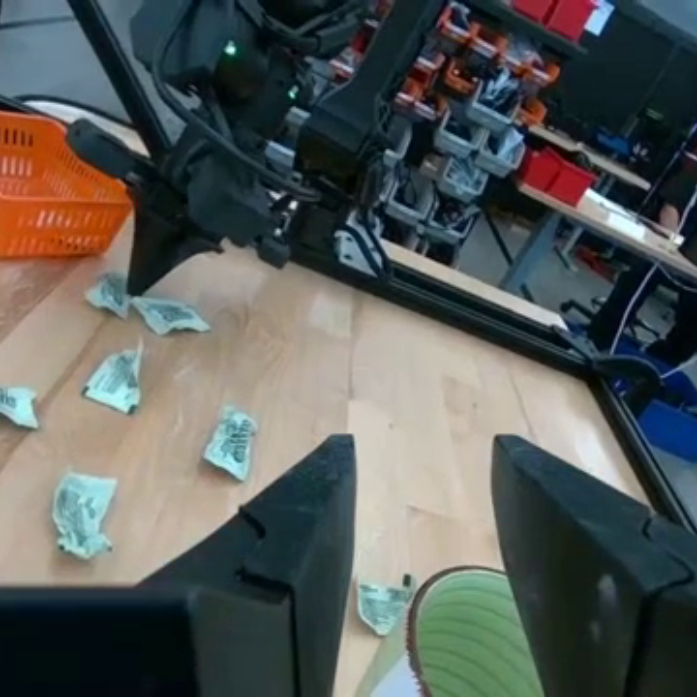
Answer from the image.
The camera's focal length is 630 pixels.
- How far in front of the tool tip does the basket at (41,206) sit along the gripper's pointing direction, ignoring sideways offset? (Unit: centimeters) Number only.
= 35.5
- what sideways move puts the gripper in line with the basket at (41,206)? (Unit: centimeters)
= left: 24.0
